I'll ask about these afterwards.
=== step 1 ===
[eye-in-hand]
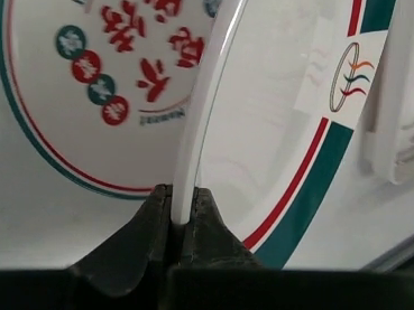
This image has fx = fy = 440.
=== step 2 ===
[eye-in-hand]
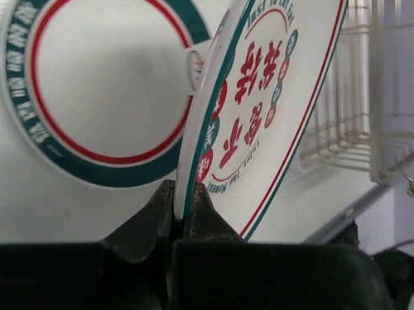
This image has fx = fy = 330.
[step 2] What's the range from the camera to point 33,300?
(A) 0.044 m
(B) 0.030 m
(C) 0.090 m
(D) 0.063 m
B

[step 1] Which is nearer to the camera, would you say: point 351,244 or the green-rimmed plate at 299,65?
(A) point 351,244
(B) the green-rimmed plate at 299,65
B

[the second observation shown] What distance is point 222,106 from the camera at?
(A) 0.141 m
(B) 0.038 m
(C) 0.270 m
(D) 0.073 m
A

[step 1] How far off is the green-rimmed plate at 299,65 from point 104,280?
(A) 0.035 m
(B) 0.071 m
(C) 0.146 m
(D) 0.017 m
C

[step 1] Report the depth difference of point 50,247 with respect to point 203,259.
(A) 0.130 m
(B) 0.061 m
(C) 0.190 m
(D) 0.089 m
C

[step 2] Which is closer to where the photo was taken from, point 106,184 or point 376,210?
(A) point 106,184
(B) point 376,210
A

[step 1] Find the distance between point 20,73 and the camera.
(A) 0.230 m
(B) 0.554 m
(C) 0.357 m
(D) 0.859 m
A

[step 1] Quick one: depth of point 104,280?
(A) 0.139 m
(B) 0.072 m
B

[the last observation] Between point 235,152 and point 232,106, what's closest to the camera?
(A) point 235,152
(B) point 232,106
B

